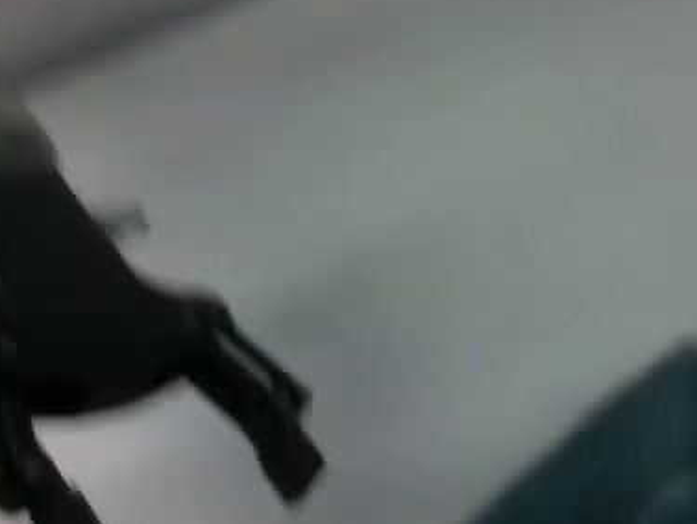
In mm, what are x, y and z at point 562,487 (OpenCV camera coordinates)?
(86, 91, 446)

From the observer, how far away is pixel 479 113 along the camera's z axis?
66.2cm

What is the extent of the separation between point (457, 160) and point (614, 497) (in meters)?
0.26

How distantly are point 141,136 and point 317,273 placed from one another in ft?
0.72

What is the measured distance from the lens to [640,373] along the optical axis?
48.2 cm

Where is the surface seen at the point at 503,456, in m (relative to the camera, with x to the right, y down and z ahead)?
(0.066, 0.083, 0.475)

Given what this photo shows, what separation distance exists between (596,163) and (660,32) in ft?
0.40

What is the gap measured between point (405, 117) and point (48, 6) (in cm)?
29.0

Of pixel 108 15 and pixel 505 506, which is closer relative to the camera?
pixel 505 506

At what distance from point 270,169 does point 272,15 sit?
0.19 metres

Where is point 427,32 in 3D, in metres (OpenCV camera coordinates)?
(0.053, -0.152, 0.746)

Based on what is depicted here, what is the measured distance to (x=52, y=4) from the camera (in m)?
0.81

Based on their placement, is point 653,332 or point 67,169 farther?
point 67,169

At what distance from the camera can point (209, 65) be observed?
0.81 metres

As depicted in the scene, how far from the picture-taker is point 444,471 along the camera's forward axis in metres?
0.48

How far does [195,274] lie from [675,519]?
1.060 feet

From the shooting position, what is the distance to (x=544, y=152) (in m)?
0.62

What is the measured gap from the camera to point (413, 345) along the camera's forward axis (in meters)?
0.54

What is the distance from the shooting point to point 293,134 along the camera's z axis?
711 mm

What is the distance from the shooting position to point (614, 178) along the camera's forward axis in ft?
1.91
